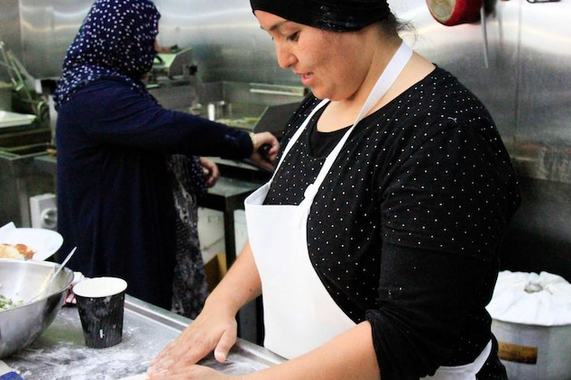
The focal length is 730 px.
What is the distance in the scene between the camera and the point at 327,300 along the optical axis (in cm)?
126

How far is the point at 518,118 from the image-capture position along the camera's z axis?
2843 mm

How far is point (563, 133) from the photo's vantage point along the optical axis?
2.73m

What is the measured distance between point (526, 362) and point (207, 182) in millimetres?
1331

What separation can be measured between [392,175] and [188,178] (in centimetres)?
167

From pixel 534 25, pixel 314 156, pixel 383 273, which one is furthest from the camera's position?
pixel 534 25

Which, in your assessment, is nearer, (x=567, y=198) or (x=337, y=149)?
(x=337, y=149)

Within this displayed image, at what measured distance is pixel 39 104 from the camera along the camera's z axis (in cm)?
449

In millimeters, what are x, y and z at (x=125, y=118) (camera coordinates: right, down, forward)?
(-523, -235, 2383)

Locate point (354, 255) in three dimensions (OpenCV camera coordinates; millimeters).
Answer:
(113, 107, 1192)

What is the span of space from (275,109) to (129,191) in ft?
2.57

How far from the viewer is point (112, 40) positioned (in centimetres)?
247

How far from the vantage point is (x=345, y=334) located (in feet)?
3.67

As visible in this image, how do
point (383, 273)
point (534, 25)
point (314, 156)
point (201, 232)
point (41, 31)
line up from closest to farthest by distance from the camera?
point (383, 273) < point (314, 156) < point (534, 25) < point (201, 232) < point (41, 31)

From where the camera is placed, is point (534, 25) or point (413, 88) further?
point (534, 25)

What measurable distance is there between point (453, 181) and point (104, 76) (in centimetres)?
166

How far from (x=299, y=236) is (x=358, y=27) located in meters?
0.37

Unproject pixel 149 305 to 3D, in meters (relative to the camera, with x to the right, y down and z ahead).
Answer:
(-0.30, 0.26, 1.61)

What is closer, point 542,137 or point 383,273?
point 383,273

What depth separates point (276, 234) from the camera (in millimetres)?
1328

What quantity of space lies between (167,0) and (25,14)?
58.3 inches

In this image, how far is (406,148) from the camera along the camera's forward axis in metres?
1.12

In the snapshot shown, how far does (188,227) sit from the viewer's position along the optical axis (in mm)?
2683
